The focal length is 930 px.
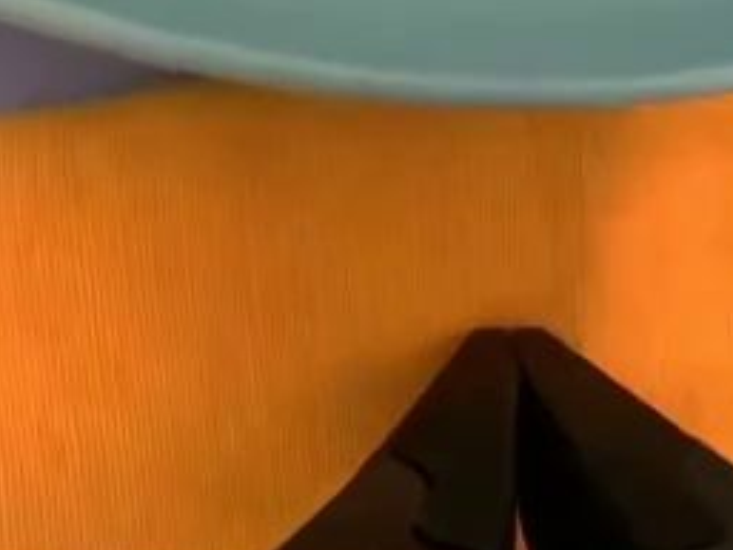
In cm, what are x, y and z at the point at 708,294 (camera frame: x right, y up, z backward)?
(4.1, -0.2, -10.9)

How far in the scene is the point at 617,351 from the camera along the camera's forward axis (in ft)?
0.36

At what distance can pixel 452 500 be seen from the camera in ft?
0.22

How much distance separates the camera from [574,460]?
0.252ft

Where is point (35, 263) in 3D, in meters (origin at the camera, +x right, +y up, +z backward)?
(-0.034, 0.001, -0.096)

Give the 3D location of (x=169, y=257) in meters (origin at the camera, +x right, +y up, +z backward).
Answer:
(-0.021, 0.002, -0.099)

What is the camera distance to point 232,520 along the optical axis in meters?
0.10

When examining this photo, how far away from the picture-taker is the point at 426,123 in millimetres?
103

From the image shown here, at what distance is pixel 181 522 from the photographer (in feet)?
0.33

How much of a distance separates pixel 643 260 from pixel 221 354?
0.05 meters

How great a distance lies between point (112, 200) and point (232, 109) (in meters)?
0.02

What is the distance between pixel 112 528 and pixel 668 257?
6.9 centimetres

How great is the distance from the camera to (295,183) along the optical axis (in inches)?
3.97

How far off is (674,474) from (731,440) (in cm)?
4.6

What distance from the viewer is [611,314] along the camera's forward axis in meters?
0.11

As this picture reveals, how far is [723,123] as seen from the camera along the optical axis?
10.9 cm

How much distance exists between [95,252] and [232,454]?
2.6 centimetres

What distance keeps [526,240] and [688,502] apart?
0.04 m
